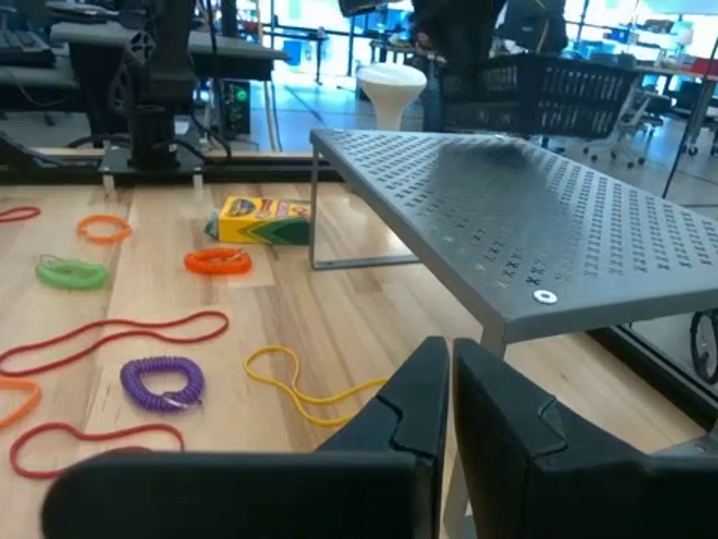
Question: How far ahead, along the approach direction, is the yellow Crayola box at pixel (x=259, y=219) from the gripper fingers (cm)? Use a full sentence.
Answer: For the fingertips to be even with the yellow Crayola box at pixel (x=259, y=219), the arm must advance 40.8cm.

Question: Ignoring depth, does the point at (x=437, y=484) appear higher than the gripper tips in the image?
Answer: No.

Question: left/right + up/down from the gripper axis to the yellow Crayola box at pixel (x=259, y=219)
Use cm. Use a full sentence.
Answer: The alignment correction needed for the yellow Crayola box at pixel (x=259, y=219) in gripper coordinates is 17.3cm left and 7.3cm down.

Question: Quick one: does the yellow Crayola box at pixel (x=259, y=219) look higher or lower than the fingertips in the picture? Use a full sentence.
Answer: The yellow Crayola box at pixel (x=259, y=219) is higher in the picture.

